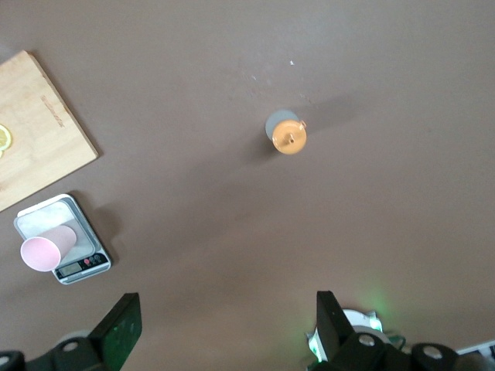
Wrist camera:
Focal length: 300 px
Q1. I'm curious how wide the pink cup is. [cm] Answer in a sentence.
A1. The estimated width of the pink cup is 6.9cm.

